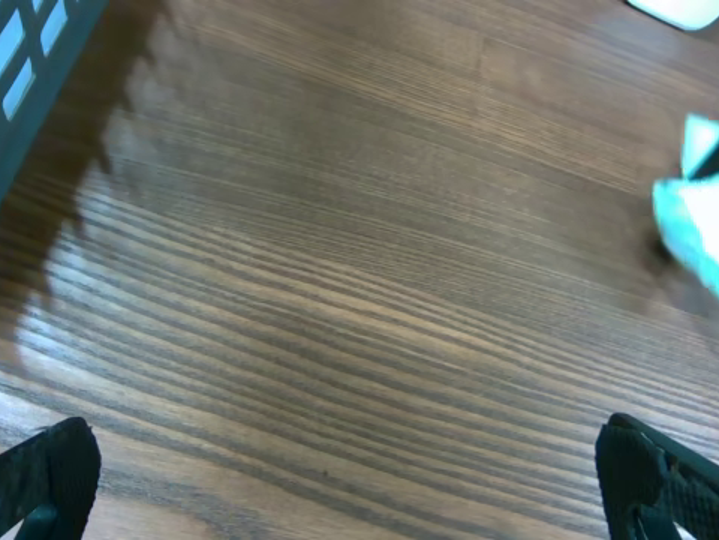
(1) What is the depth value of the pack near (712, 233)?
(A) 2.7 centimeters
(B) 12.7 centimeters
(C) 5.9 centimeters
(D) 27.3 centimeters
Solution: (D) 27.3 centimeters
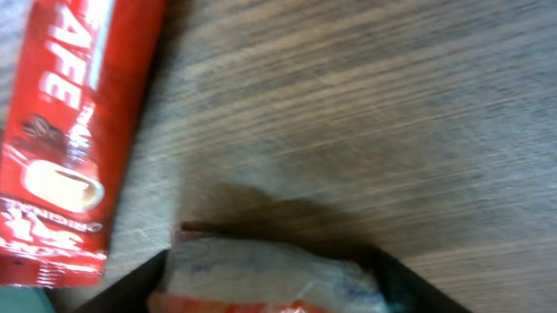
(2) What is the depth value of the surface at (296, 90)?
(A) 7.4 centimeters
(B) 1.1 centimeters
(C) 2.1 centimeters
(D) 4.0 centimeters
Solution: (A) 7.4 centimeters
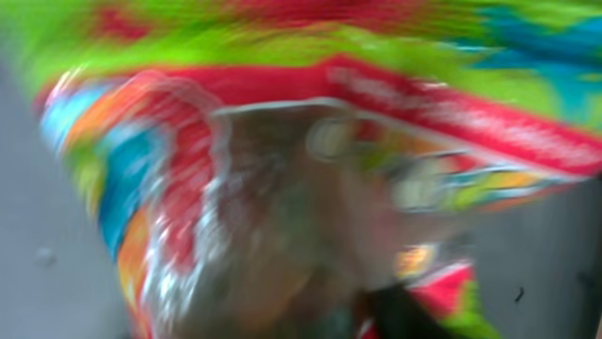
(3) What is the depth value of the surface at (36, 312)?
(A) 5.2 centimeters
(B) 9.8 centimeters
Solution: (B) 9.8 centimeters
